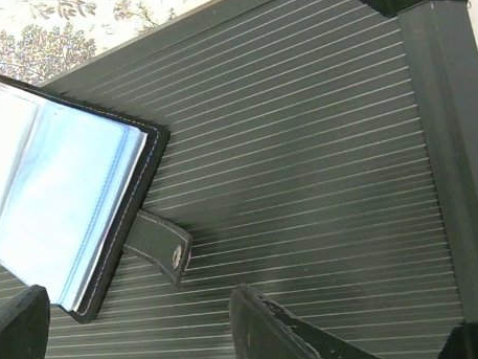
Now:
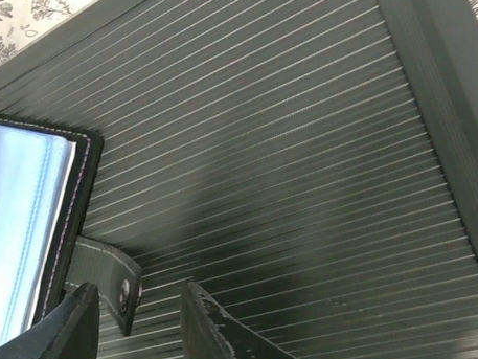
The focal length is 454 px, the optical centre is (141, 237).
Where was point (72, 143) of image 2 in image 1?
[144, 134]
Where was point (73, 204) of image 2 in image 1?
[139, 183]
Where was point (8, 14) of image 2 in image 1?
[92, 11]
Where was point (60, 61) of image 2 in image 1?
[141, 65]
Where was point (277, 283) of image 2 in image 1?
[296, 263]
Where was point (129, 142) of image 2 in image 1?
[191, 138]
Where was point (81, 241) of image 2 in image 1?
[141, 213]
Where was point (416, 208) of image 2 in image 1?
[413, 216]
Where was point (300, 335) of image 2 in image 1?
[308, 306]
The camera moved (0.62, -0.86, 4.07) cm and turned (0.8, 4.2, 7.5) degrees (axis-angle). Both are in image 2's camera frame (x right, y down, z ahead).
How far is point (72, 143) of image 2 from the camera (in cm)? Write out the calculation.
In image 1: (144, 134)
Lens distortion: small
Without the rotation = (144, 134) rotated by (-0.8, -4.2, -7.5) degrees = (98, 143)
Disparity in x = 98 − 72 = 26 px
Pixels from centre = 98 − 141 = -43 px
Depth = (focal length × move right − pixels from centre × move ahead) / disparity = (454 × 0.62 − (-43) × 4.07) / 26 = (281.48 − (-175.01)) / 26 = 456.49 / 26 = 17.6 cm
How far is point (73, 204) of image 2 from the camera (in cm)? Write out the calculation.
In image 1: (139, 183)
Lens distortion: small
Without the rotation = (139, 183) rotated by (-0.8, -4.2, -7.5) degrees = (99, 192)
Disparity in x = 99 − 73 = 26 px
Pixels from centre = 99 − 141 = -42 px
Depth = (focal length × move right − pixels from centre × move ahead) / disparity = (454 × 0.62 − (-42) × 4.07) / 26 = (281.48 − (-170.94)) / 26 = 452.42 / 26 = 17.4 cm
